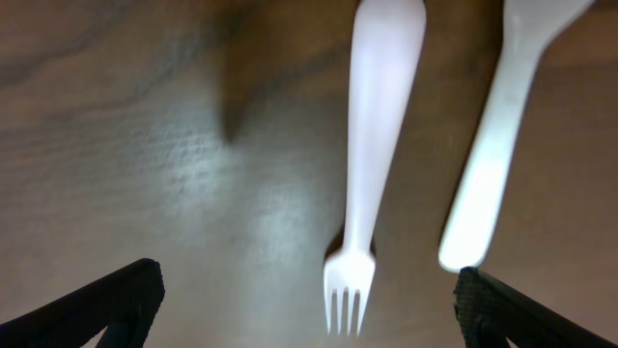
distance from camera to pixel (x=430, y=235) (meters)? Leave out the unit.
0.15
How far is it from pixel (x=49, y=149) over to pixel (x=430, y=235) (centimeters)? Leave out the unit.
17
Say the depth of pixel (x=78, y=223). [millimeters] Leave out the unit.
142
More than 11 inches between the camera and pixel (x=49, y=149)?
No
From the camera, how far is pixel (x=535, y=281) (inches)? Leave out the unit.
7
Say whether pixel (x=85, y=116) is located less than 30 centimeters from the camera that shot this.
Yes
